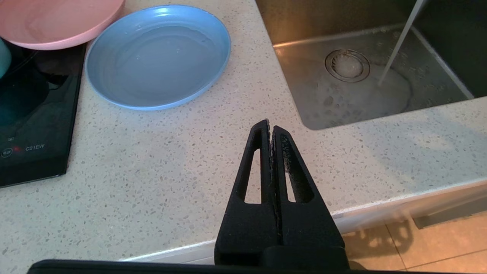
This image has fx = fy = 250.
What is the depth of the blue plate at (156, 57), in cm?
34.5
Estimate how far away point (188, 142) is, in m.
0.312
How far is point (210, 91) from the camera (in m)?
0.347
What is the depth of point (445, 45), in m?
0.641
